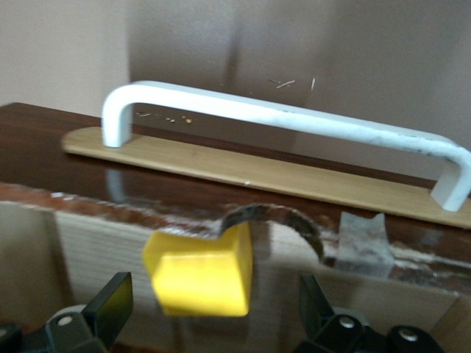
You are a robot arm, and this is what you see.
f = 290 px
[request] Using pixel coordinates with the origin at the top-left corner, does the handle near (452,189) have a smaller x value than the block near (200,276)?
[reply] no
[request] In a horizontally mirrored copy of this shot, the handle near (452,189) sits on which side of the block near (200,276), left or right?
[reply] left
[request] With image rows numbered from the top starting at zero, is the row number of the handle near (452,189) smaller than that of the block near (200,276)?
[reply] yes
